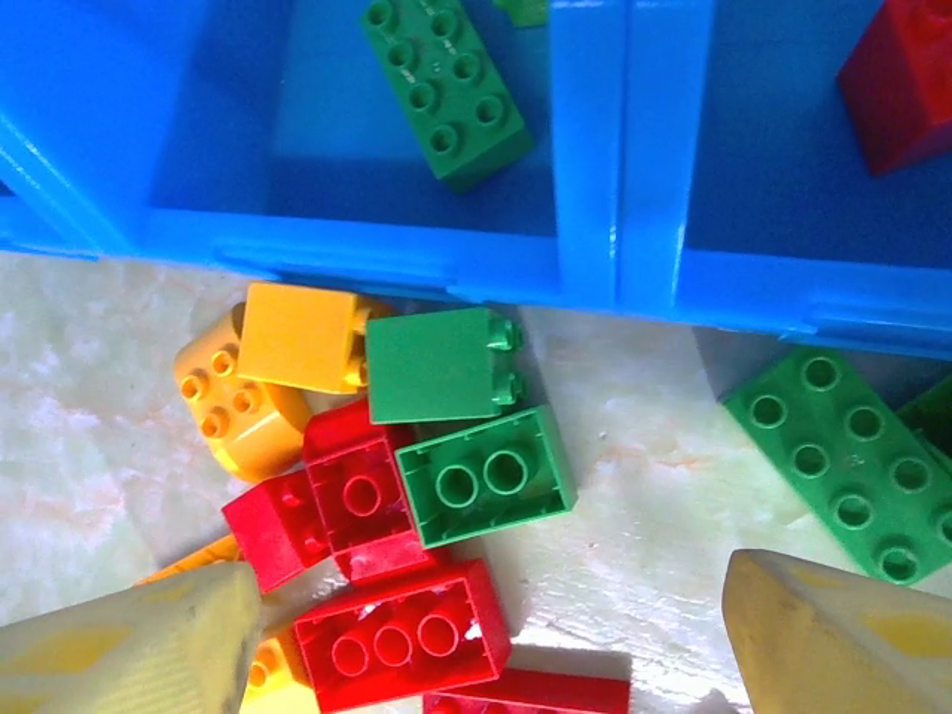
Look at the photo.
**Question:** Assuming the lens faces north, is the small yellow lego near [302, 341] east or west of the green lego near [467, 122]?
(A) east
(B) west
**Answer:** (B)

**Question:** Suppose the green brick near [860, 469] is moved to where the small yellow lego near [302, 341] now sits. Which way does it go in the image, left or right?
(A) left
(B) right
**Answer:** (A)

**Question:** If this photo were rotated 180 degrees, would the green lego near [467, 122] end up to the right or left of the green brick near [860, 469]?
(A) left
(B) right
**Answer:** (B)

